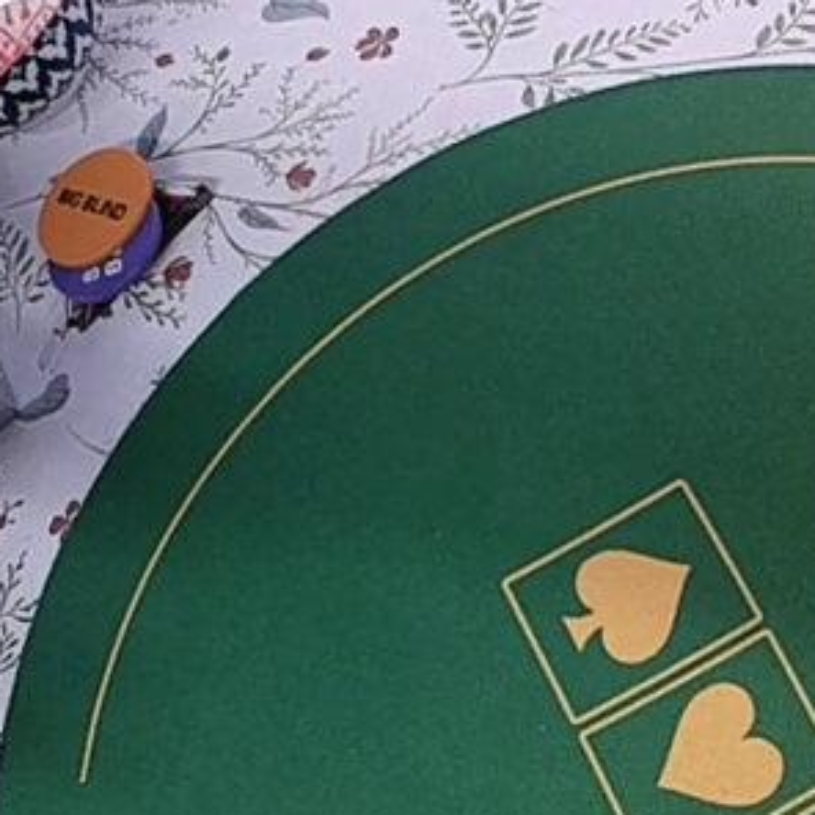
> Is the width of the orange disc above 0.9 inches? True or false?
True
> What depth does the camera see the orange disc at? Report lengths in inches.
Roughly 12.4 inches
